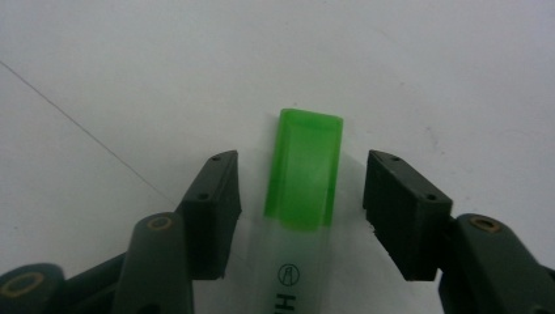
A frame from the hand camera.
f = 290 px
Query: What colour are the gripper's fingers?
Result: The gripper's fingers are black.
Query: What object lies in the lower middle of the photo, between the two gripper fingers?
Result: A capped marker or highlighter
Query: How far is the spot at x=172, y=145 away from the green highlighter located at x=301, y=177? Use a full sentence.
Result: From the spot at x=172, y=145 to the green highlighter located at x=301, y=177 it is 52 millimetres.
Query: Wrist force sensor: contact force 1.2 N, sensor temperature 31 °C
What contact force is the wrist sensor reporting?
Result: The wrist sensor is reporting a contact force of 1.2 N.
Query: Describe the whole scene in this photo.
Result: A marker-like object with a green cap and a pale body lies on a plain white surface. Two black gripper fingers are on either side of it, reaching in from the lower corners. A thin dark line runs diagonally across the surface on the left.
